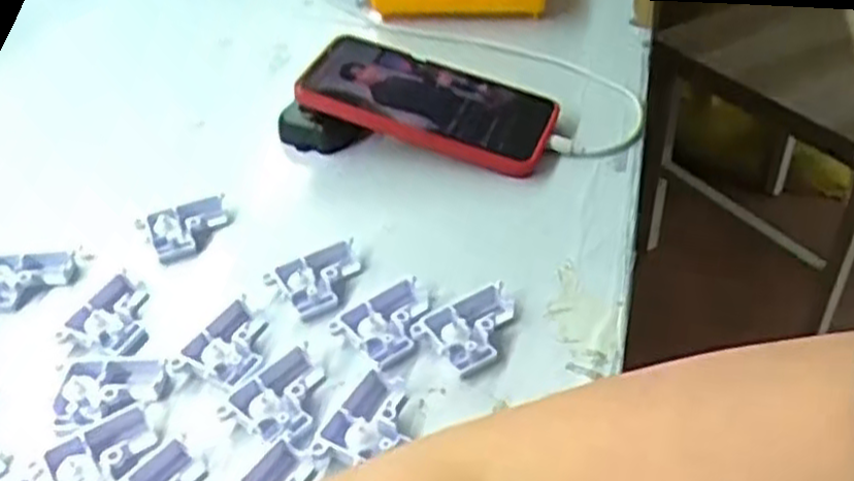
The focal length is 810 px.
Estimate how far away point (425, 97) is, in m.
0.514
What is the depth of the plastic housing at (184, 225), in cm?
46.6
